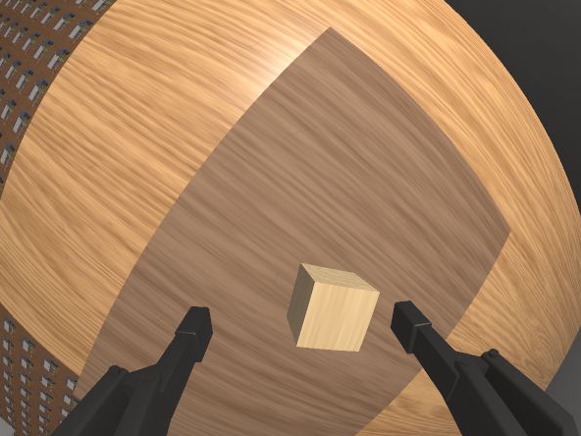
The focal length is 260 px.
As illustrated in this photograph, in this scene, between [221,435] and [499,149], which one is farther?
[499,149]

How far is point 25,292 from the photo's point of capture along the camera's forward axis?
0.154 m

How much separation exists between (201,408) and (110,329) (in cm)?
11.0

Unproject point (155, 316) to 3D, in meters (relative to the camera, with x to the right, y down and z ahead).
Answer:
(-0.106, 0.077, 0.179)

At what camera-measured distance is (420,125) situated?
199mm

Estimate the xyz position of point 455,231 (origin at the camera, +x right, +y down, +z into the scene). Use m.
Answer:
(0.155, 0.012, 0.214)

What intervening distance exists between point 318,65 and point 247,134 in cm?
7.9

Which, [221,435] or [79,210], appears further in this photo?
[221,435]

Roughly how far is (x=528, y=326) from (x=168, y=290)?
0.476 metres

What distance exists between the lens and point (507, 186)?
22.3 cm

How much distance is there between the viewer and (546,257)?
252mm

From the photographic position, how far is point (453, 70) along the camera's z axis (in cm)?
20.1

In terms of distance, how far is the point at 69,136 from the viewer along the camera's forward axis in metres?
0.154

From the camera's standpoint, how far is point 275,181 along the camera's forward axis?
184 millimetres

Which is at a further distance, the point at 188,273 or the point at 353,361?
the point at 353,361

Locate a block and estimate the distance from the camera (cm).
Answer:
[330,308], 15.2 cm

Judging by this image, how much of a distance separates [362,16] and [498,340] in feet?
1.336

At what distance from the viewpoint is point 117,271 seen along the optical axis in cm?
17.1
